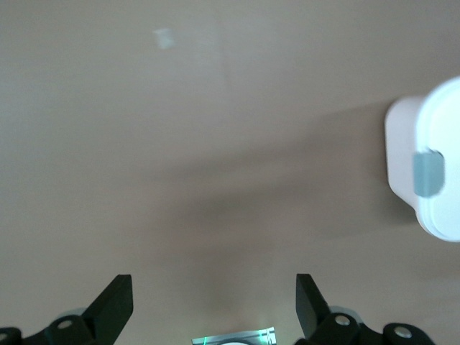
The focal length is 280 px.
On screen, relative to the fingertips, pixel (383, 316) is lower.
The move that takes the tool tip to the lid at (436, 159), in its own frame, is 29 centimetres right, 6 centimetres up and 23 centimetres forward.
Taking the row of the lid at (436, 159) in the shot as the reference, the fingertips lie below it.
